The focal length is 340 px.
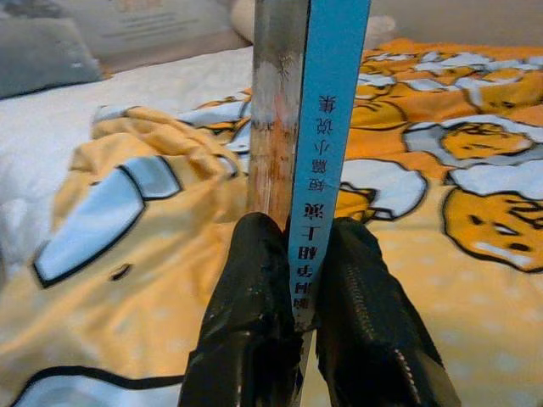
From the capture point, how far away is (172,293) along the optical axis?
0.863 ft

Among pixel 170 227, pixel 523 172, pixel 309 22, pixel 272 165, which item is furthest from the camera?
pixel 523 172

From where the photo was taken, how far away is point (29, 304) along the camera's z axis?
25.4cm

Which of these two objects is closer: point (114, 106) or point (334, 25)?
point (334, 25)

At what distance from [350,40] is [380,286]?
4.6 centimetres

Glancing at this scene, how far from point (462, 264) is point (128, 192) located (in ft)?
0.972

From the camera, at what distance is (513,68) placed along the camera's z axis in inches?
31.70

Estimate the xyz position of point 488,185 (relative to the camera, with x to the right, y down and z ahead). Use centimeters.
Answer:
(23.3, -1.7, 36.6)

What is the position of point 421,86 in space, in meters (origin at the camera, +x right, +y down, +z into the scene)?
(0.318, -0.240, 0.721)

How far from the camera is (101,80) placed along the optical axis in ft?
3.895

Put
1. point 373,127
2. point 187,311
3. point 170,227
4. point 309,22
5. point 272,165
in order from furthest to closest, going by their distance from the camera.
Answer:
1. point 373,127
2. point 170,227
3. point 187,311
4. point 272,165
5. point 309,22

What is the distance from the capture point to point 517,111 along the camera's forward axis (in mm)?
565

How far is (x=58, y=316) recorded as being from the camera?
242mm

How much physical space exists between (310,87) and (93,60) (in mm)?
1328

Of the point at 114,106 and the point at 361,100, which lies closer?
the point at 114,106

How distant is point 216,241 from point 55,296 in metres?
0.129

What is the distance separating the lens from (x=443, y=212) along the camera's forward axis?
0.332m

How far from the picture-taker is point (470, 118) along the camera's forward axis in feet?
1.770

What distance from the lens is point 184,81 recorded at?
41.32 inches

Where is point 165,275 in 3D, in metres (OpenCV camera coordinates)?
(-0.084, 0.060, 0.279)

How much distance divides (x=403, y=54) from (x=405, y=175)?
0.787 m

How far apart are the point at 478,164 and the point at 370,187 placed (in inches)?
5.70

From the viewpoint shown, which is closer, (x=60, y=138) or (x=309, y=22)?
(x=309, y=22)
